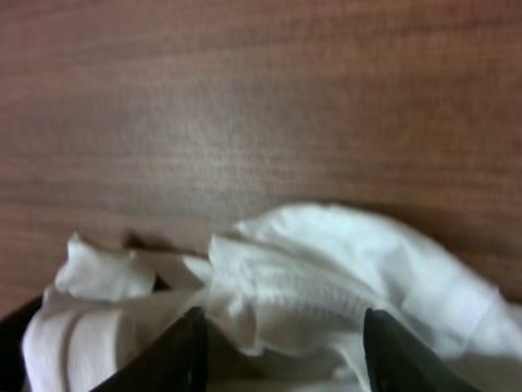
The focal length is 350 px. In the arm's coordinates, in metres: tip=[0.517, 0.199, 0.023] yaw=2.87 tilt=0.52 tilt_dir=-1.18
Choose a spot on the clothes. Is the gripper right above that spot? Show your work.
Clothes: pixel (308, 271)
Going straight down, the gripper lands at: (304, 312)
Offset right in the image ~ -0.001 m
Offset up in the image ~ 0.010 m
Image right, in the arm's axes = (cos(yaw), sin(yaw)) = (cos(2.87), sin(2.87)) = (-0.963, 0.268)
Image up, in the arm's axes = (-sin(yaw), cos(yaw)) = (-0.268, -0.963)
Move = offset right * image right + offset up * image up = -0.001 * (-0.963, 0.268) + 0.010 * (-0.268, -0.963) = (-0.002, -0.010) m
New position = tip + move = (0.517, 0.199) + (-0.002, -0.010) = (0.515, 0.189) m
Length of the move = sqrt((-0.002)**2 + (-0.010)**2) = 0.010 m
Lined up (within 0.02 m)? 0.010 < 0.02, so yes
